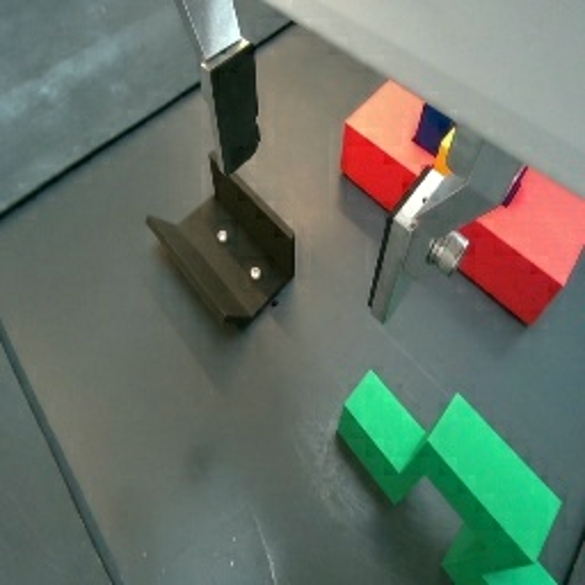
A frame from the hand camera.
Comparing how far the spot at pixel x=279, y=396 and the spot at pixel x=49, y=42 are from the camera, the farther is the spot at pixel x=49, y=42.
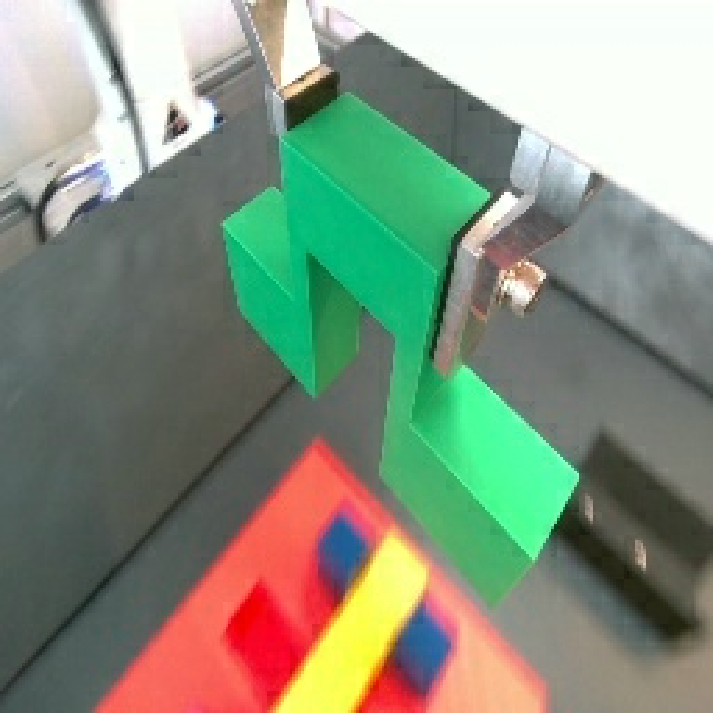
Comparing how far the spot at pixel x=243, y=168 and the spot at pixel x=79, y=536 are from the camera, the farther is the spot at pixel x=243, y=168.
